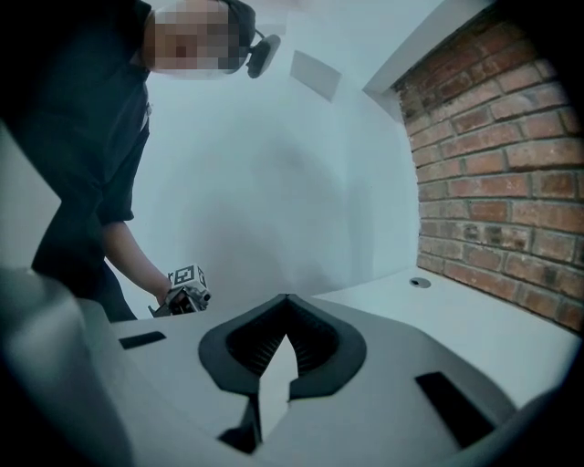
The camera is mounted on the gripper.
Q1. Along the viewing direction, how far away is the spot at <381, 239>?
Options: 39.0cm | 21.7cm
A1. 39.0cm

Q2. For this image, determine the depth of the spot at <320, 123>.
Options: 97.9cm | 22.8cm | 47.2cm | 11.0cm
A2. 47.2cm

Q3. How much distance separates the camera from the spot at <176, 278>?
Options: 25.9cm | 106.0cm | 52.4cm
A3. 25.9cm

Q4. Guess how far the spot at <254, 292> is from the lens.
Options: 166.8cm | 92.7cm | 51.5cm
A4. 51.5cm

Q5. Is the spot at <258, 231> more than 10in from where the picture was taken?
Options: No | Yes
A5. Yes

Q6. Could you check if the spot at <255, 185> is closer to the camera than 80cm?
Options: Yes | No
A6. Yes

